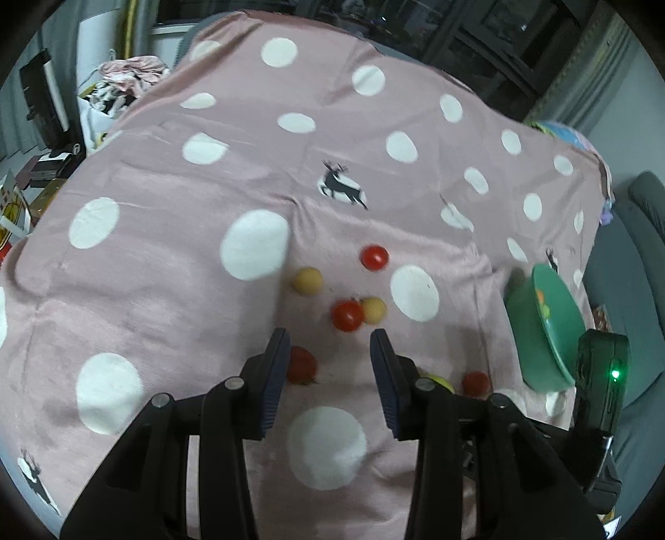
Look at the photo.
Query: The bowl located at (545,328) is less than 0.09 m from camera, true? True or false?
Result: false
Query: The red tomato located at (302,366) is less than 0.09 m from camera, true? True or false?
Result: false
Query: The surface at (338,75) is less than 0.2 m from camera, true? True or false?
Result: false
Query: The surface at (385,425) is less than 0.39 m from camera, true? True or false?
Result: true
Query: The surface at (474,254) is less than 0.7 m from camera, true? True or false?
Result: true
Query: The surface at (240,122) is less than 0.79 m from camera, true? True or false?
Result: true
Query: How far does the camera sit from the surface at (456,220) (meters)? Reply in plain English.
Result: The camera is 0.360 m from the surface at (456,220).
